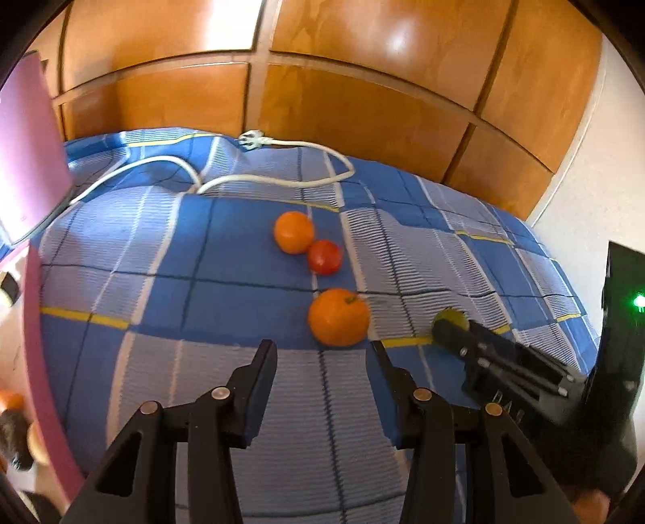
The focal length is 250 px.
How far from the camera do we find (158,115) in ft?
0.85

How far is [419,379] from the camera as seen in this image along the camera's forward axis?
15.8 centimetres

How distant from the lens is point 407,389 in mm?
79

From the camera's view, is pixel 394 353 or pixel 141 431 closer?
pixel 141 431

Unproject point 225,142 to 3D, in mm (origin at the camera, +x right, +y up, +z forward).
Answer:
(-133, 195, 292)

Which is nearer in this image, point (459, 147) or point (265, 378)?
point (265, 378)

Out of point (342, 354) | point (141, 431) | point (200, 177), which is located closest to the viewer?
point (141, 431)

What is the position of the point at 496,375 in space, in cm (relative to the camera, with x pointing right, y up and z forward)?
(8.3, -4.4, 8.9)

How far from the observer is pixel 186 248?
7.34 inches

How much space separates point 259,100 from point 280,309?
31.6 centimetres

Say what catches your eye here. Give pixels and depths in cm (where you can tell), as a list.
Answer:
- green fruit (452, 317): 17.1 cm
- pink-rimmed tray (40, 363)
- large orange (339, 317): 14.9 cm

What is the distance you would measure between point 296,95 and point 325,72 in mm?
58

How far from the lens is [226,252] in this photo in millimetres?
194

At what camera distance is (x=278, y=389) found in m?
0.14

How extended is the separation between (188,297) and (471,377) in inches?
7.16

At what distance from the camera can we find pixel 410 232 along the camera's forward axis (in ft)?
0.90

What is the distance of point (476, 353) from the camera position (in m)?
0.12

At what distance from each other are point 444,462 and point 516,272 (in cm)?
36.4
